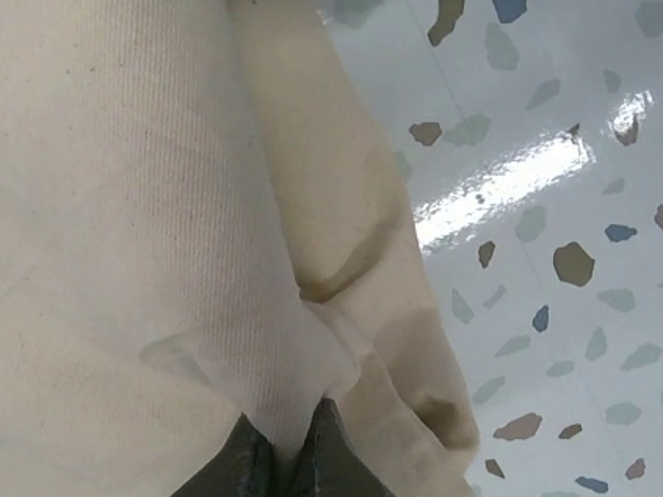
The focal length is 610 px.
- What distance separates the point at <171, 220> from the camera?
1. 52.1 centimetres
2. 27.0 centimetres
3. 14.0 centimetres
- 3
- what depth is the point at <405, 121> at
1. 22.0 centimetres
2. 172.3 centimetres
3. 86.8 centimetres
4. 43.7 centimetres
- 1
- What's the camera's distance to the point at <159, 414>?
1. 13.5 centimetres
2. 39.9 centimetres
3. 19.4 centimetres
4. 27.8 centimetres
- 3
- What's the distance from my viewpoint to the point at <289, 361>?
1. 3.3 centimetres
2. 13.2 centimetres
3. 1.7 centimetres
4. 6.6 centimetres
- 2
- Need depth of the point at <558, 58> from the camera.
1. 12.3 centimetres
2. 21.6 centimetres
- 2
